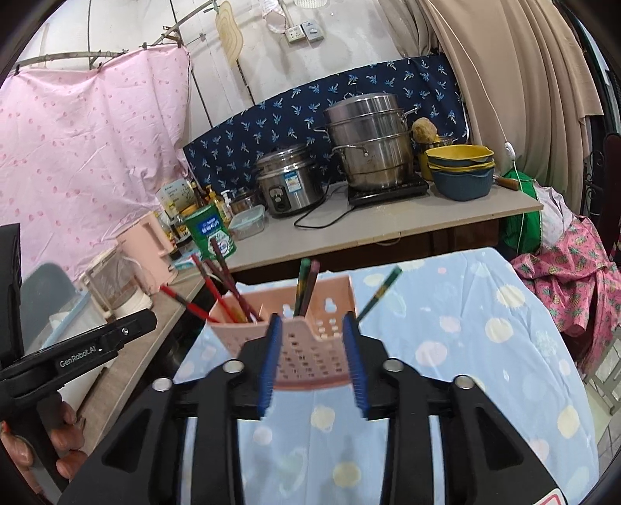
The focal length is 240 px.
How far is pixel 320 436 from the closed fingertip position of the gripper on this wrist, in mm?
220

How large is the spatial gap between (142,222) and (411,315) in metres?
0.780

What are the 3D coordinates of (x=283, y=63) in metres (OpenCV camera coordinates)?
(-0.144, -1.001, 0.912)

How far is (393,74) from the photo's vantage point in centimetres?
78.8

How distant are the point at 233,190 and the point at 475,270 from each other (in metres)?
1.229

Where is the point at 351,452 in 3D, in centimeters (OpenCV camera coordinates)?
(4.6, 22.7, 21.6)

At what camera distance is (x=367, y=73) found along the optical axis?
807 millimetres

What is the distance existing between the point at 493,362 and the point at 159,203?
4.419 ft

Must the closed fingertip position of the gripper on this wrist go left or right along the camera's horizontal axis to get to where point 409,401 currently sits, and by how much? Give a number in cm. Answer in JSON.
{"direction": "right", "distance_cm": 2.8}

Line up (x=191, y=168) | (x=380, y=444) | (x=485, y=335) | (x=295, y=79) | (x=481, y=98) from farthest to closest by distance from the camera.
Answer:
1. (x=191, y=168)
2. (x=295, y=79)
3. (x=481, y=98)
4. (x=485, y=335)
5. (x=380, y=444)

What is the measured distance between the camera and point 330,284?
0.967 ft

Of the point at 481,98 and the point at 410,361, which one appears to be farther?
the point at 481,98

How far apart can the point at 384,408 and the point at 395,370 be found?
0.014 metres

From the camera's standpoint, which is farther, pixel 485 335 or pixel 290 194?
pixel 290 194

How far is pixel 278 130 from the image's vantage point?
1017 mm

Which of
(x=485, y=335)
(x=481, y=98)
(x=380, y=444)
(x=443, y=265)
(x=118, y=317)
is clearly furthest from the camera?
(x=481, y=98)

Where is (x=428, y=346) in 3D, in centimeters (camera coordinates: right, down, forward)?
(17.3, 12.7, 31.2)

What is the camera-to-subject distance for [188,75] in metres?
0.935

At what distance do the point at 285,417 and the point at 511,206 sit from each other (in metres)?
0.751

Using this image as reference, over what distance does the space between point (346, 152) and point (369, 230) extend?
28.9cm

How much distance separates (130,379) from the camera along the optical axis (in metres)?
0.352

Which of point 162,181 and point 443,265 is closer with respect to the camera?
point 443,265

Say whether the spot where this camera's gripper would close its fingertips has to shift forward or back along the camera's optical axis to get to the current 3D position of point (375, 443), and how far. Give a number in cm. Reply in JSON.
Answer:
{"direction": "forward", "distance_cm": 8.9}

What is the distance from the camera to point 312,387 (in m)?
0.314

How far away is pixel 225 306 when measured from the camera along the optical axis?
1.045 feet

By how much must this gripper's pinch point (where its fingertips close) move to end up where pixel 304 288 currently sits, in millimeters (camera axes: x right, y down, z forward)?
(-8, -12, 91)

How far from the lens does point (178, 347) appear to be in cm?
63.8
